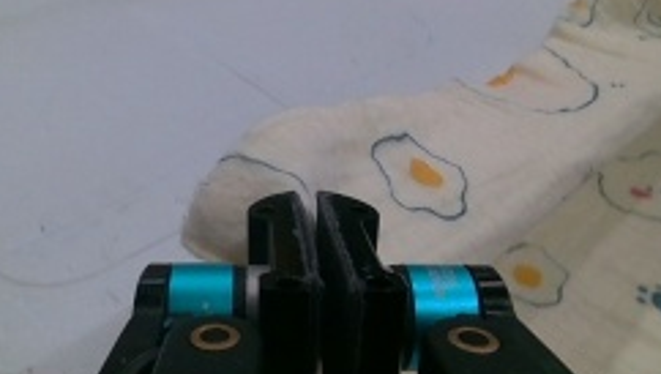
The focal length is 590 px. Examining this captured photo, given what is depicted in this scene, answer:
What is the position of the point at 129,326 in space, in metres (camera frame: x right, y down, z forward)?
(-0.027, 0.019, 0.075)

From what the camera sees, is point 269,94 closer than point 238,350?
No

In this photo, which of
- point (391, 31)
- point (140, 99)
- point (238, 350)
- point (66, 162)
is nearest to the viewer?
point (238, 350)

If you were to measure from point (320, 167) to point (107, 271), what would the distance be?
90 millimetres

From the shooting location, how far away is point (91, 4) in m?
0.31

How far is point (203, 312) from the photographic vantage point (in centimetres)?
8.0

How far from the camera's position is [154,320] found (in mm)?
77

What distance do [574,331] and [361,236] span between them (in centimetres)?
13.8

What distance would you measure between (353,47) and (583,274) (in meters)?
0.17

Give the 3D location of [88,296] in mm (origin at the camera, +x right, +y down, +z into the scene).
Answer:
(-74, 33, 171)

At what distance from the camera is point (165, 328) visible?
0.08 meters

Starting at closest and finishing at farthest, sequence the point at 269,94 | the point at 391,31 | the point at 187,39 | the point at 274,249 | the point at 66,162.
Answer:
the point at 274,249 → the point at 66,162 → the point at 269,94 → the point at 187,39 → the point at 391,31

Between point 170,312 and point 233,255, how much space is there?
1.15 inches

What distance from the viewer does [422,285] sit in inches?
3.26

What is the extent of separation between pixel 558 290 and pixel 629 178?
8.9cm

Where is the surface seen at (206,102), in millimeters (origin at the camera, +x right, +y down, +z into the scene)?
(-56, -38, 260)

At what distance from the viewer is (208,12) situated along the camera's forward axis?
32.5 centimetres

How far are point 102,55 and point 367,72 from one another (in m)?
0.13

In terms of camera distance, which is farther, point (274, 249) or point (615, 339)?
point (615, 339)

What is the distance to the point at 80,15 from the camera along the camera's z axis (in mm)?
299

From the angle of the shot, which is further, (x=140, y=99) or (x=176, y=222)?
(x=140, y=99)

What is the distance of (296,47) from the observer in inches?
12.29

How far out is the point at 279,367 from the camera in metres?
0.08
